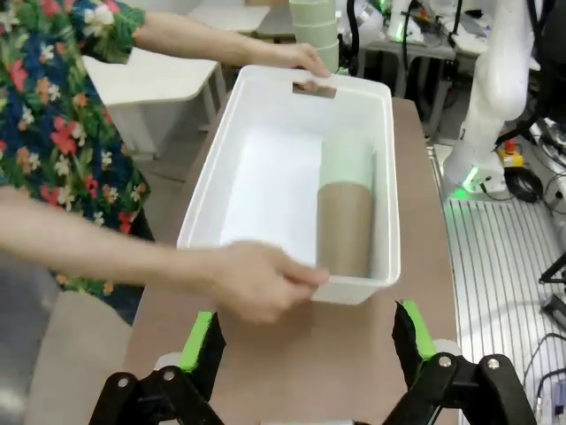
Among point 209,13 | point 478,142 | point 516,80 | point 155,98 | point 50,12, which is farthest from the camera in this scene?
point 209,13

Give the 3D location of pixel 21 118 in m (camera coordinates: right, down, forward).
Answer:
(-0.433, -0.165, 0.383)

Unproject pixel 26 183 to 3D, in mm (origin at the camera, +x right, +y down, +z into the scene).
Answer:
(-449, -60, 430)

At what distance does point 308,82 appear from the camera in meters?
0.48

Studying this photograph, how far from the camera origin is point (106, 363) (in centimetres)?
133.7

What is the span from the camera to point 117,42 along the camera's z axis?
502mm

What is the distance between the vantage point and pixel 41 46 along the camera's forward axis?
14.86 inches

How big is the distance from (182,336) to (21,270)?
2036 mm

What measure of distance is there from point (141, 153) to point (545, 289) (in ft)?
8.26

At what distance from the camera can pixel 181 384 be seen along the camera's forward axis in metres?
0.09

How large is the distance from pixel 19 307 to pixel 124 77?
1.62m

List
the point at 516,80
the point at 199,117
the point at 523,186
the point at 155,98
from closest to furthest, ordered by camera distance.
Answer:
the point at 516,80 < the point at 523,186 < the point at 155,98 < the point at 199,117

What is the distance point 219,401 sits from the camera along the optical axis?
1.509 feet

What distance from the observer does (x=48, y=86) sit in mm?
418

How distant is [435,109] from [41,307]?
113.06 inches

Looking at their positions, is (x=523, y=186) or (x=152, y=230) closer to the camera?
(x=523, y=186)

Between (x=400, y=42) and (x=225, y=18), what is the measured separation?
1123 mm

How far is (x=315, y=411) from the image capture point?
446mm

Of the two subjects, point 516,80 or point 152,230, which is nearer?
point 516,80

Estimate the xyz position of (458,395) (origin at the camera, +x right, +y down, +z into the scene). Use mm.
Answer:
(57, 58, 83)

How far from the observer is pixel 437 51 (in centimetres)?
158.2

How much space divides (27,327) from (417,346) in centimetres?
220.6

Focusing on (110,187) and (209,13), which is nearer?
(110,187)
